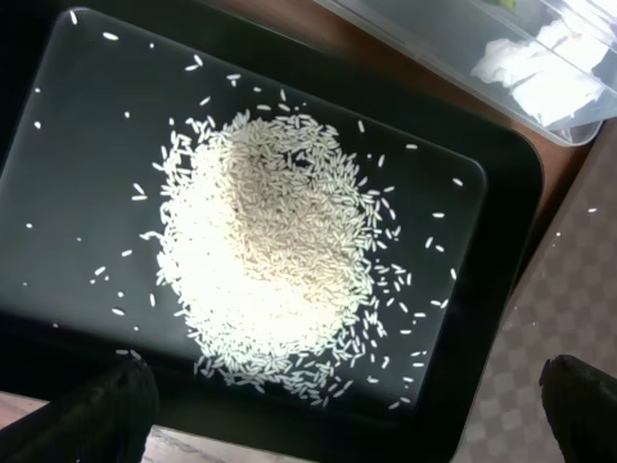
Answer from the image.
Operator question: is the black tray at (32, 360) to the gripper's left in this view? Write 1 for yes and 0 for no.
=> 1
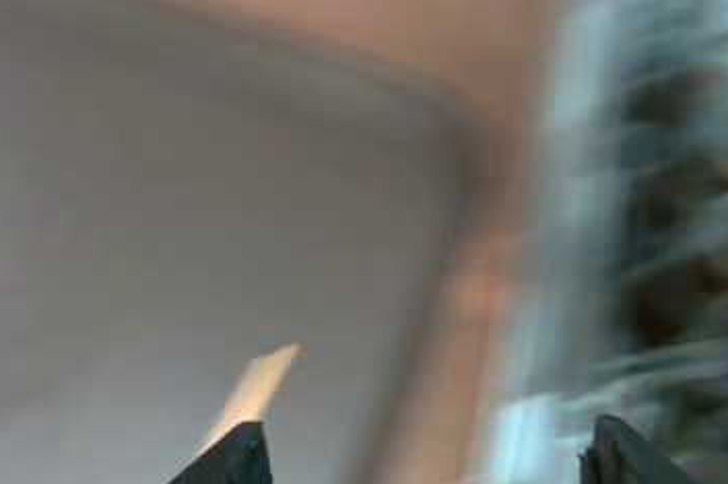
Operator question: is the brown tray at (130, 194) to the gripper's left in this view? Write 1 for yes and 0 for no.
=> 1
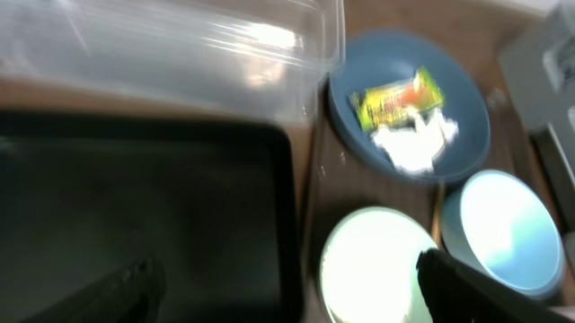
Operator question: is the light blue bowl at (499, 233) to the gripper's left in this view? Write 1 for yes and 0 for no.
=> 0
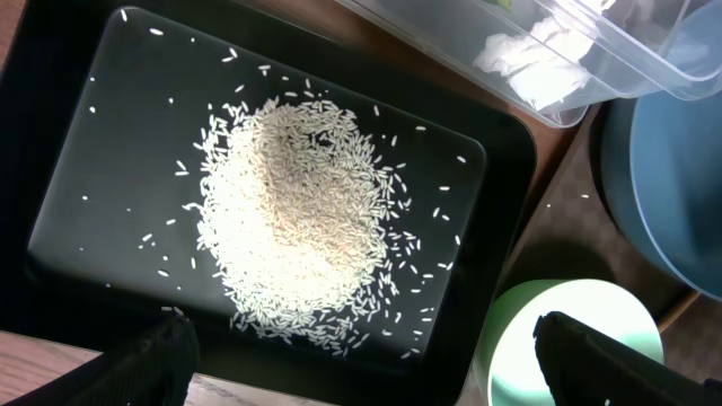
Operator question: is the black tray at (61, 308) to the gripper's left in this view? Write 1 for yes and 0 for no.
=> 1
